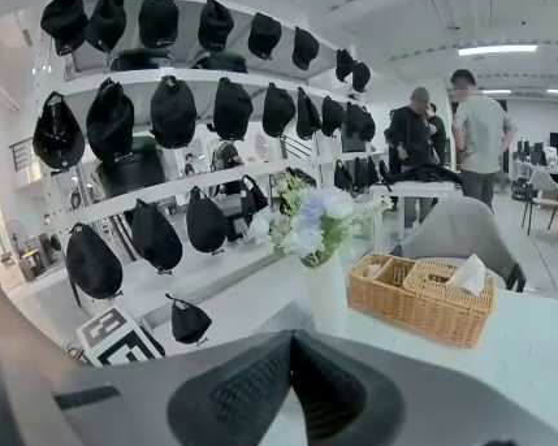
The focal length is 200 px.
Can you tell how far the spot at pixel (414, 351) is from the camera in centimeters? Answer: Approx. 27.5 centimetres
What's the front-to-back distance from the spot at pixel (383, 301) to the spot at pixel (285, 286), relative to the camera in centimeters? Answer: Approx. 101.2 centimetres
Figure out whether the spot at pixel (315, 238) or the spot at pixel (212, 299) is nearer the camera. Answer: The spot at pixel (315, 238)
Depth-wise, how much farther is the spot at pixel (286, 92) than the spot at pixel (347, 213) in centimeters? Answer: Approx. 57.7 centimetres
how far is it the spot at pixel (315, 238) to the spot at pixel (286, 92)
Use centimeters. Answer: Approx. 85.5 centimetres
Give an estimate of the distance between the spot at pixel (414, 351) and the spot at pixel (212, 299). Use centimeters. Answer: Approx. 133.6 centimetres
